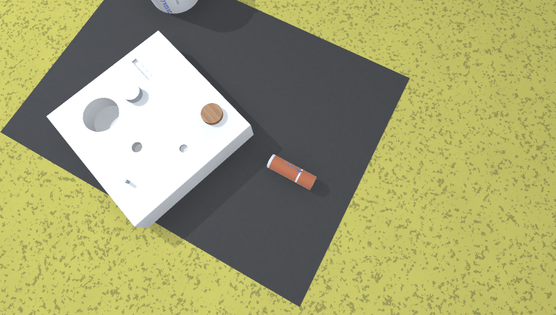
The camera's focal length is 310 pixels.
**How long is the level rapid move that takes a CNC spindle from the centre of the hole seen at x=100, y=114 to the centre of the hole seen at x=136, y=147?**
2.9 inches

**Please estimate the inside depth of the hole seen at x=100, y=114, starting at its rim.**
1.1 inches

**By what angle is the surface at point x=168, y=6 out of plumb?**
5 degrees

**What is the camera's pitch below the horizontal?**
76 degrees

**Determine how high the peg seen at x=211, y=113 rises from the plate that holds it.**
0.3 inches

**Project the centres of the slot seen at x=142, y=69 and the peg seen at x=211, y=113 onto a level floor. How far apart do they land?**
5.0 inches

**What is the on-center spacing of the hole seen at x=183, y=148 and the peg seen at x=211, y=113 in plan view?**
2.4 inches

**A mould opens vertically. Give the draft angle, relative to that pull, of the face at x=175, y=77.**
90 degrees

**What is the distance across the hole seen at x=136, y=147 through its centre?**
0.6 inches

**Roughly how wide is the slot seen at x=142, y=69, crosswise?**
0.3 inches

